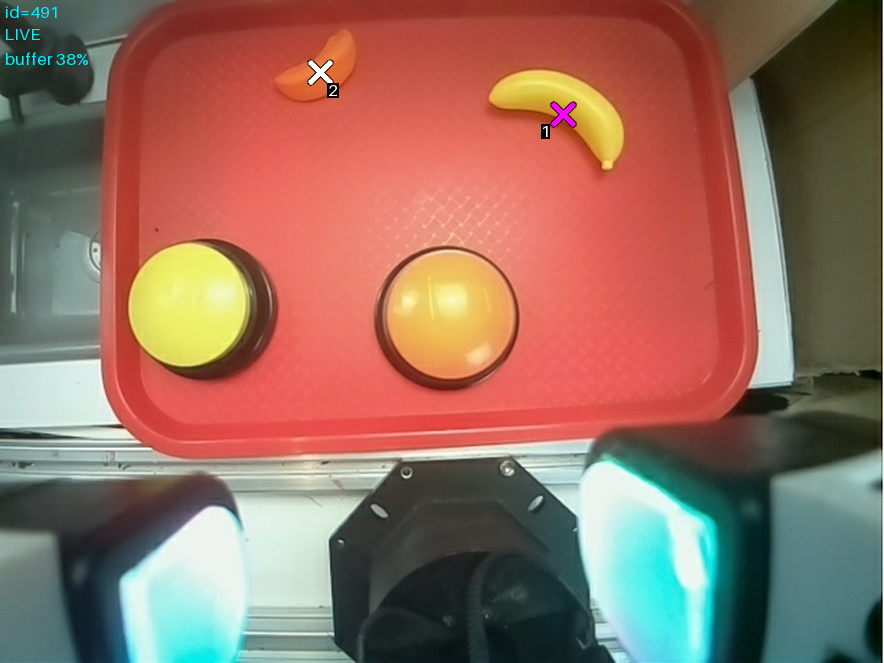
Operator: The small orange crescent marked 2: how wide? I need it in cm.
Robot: around 2.6 centimetres
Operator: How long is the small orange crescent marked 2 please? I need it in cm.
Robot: around 6.0 centimetres
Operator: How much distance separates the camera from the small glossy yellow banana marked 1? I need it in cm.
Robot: around 30.5 centimetres
